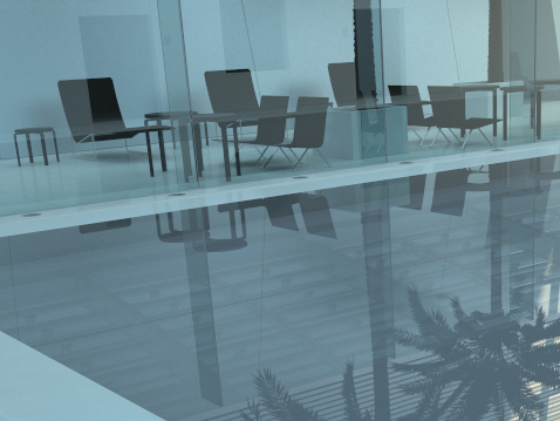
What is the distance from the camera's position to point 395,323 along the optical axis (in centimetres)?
623

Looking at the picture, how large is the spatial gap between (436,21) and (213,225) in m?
5.57

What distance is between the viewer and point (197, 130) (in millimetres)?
12457

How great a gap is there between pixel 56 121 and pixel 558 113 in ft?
25.6

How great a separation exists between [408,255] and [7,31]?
205 inches

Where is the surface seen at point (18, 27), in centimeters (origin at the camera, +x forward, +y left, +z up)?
(1127, 261, 177)

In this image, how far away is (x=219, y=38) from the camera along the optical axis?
1252cm

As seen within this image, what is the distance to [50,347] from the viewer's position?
245 inches

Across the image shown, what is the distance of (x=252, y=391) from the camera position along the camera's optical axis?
203 inches

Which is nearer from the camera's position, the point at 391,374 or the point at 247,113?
the point at 391,374

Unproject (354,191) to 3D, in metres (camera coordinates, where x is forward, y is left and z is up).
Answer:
(11.91, -0.85, 0.20)

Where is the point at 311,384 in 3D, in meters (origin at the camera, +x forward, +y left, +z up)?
(5.19, -0.15, -0.88)

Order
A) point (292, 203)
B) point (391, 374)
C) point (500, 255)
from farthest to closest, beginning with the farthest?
1. point (292, 203)
2. point (500, 255)
3. point (391, 374)

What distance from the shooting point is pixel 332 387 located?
5.11 meters

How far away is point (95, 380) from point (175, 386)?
483 millimetres

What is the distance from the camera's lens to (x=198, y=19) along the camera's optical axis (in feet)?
40.5

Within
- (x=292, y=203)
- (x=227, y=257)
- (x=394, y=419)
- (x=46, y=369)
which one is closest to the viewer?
(x=394, y=419)

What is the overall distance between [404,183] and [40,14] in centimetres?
431

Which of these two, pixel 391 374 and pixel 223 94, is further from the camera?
pixel 223 94

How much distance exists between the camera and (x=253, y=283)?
758 cm

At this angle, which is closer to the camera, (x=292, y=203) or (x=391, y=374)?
(x=391, y=374)

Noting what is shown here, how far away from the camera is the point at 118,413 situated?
16.2 ft

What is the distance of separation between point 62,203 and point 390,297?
569cm
